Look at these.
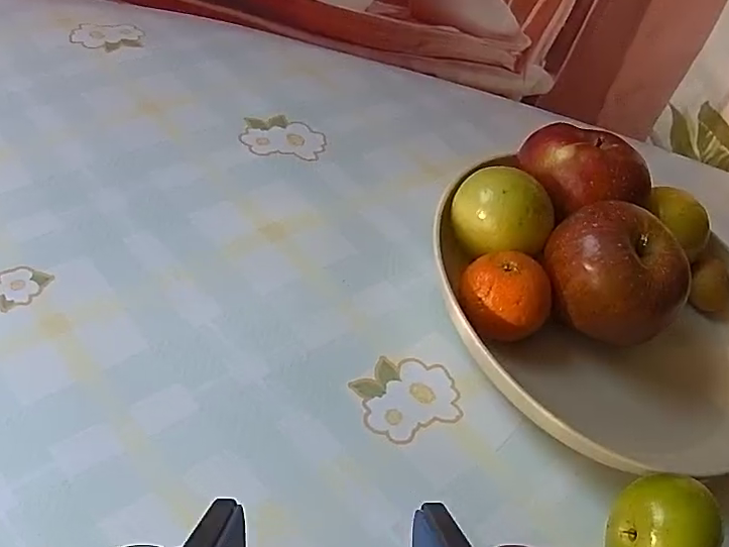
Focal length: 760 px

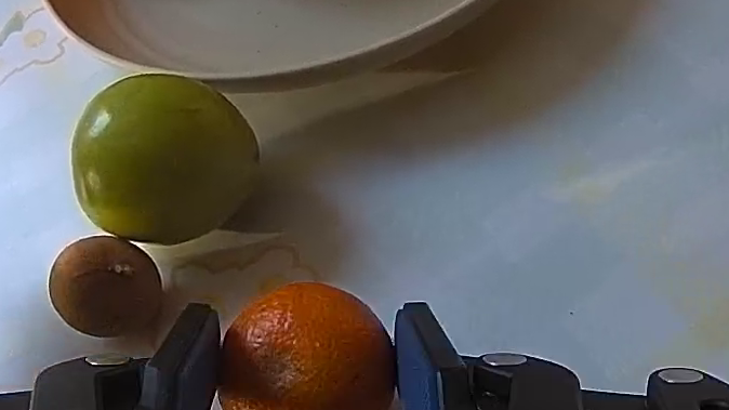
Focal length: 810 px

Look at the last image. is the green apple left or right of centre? Left
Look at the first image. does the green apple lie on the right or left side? Right
